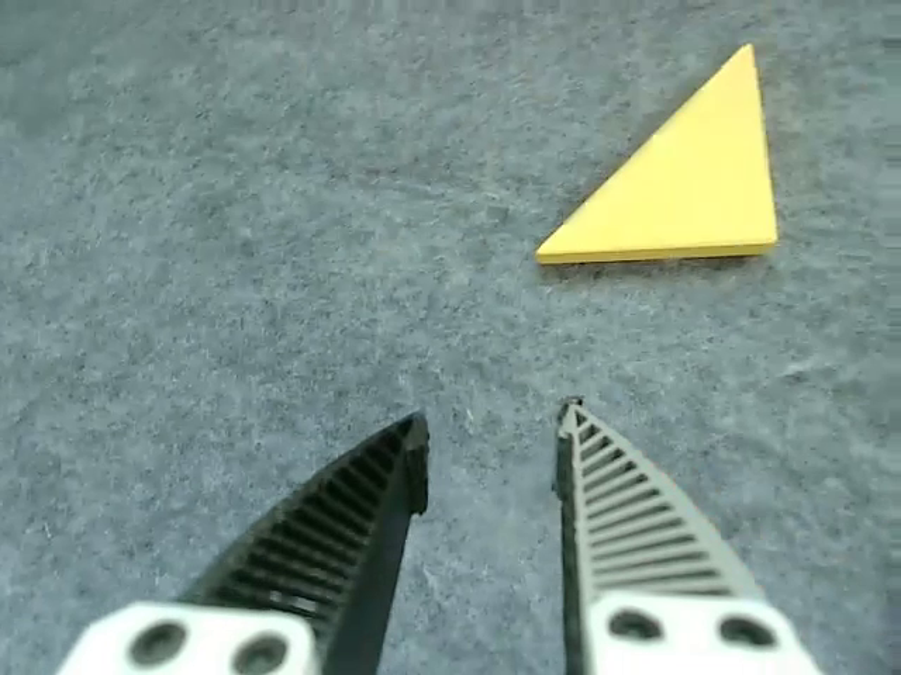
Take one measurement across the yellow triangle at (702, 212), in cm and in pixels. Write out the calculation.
True size ≈ 4.5 cm
Edges: (639, 148), (745, 255)
Size in the image = sqrt((745 - 639)^2 + (255 - 148)^2) = 151 px
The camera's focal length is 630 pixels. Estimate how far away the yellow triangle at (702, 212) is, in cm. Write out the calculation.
Depth = focal length * true size / size in the image = 630 * 4.5 / 151 = 18.8 cm
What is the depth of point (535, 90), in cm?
21.8
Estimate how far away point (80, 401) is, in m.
0.220
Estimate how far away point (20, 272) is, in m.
0.243
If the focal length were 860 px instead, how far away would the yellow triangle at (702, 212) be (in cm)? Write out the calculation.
Depth = focal length * true size / size in the image = 860 * 4.5 / 151 = 25.6 cm
